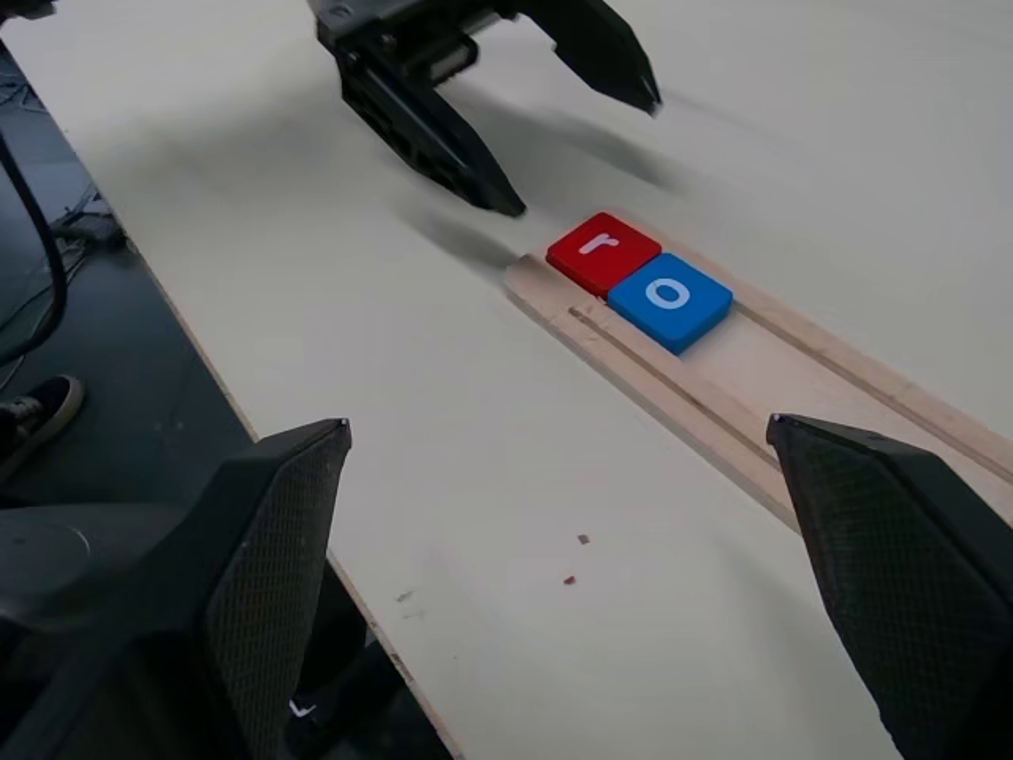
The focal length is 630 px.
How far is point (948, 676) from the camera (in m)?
0.064
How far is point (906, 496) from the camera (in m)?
0.070
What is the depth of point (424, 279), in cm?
23.9
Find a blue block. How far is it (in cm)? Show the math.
Location: (670, 300)
Edge pixels: (634, 273), (710, 328)
Apparent size = √((710 − 634)² + (328 − 273)²) = 94 px
True size ≈ 3.3 cm
Distance = focal length × true size ÷ apparent size = 630 × 3.3 ÷ 94 = 22.1 cm
